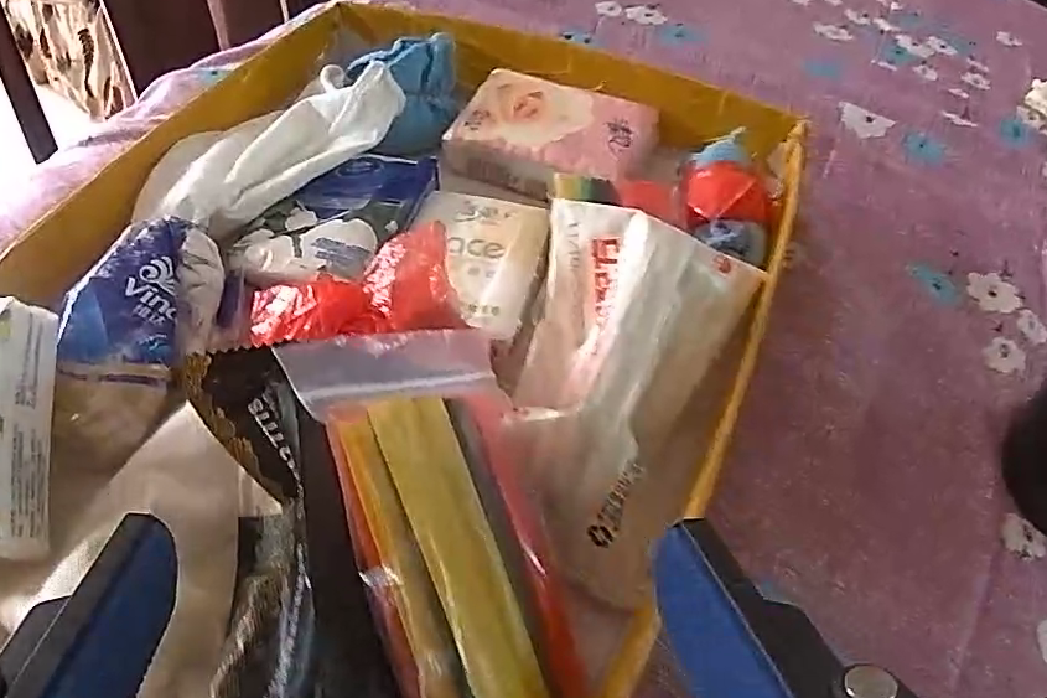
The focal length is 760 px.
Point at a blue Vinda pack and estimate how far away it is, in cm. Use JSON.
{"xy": [136, 298], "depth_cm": 23.2}
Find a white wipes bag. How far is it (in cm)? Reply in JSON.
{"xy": [626, 384], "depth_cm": 18.5}
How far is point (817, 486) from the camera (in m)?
0.21
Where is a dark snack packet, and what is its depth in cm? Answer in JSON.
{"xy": [279, 632], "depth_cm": 16.4}
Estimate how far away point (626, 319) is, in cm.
19.9
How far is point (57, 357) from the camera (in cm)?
21.6
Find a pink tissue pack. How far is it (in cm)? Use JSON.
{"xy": [551, 130], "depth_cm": 29.2}
